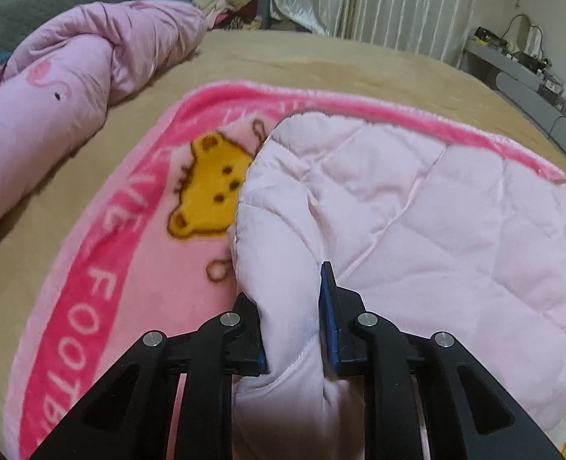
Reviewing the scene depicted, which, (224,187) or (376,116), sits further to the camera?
(376,116)

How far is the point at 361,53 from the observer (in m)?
0.793

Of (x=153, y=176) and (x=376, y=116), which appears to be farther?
(x=376, y=116)

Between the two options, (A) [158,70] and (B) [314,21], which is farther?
(B) [314,21]

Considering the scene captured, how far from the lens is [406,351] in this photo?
0.067 m

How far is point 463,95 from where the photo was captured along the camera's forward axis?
2.078 ft

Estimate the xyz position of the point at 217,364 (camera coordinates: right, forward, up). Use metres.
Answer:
(-0.019, 0.063, -0.038)

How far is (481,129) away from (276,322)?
67.6 centimetres

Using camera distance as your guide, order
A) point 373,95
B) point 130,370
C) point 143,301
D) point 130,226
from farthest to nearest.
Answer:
1. point 373,95
2. point 130,226
3. point 143,301
4. point 130,370

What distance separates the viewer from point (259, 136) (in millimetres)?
323

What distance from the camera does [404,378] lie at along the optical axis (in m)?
0.054

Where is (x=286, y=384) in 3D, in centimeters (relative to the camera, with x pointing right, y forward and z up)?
(0.1, 7.8, -5.5)

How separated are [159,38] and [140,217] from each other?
527 millimetres

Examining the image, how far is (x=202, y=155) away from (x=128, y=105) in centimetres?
36.7

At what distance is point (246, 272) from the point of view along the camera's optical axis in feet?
0.313

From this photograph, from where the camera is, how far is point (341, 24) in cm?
162.0

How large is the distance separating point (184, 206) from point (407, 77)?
788mm

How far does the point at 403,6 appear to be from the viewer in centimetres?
140.1

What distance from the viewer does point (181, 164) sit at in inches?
10.91

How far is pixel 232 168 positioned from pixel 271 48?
0.741 meters

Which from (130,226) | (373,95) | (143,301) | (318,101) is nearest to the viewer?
(143,301)

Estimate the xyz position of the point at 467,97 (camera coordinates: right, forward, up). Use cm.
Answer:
(65.8, 63.1, 46.3)

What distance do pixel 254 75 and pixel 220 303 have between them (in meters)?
0.565
